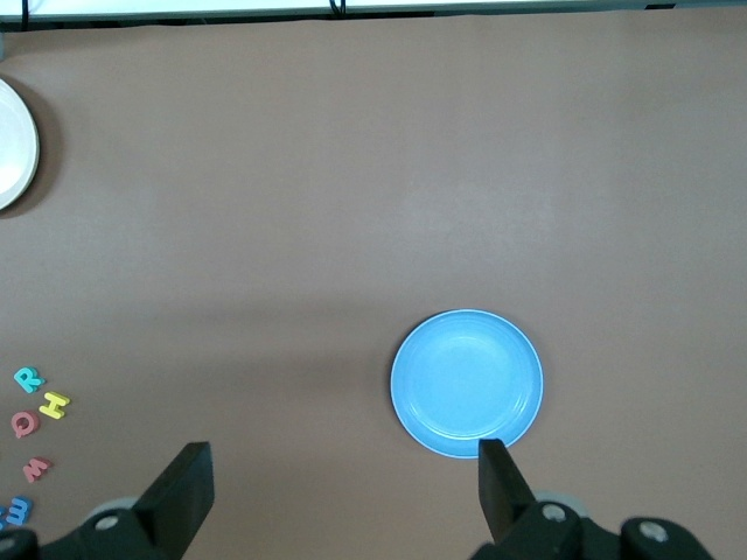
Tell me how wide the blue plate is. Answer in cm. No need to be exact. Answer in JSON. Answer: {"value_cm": 20}
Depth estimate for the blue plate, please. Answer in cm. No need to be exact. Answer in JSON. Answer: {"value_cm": 60}
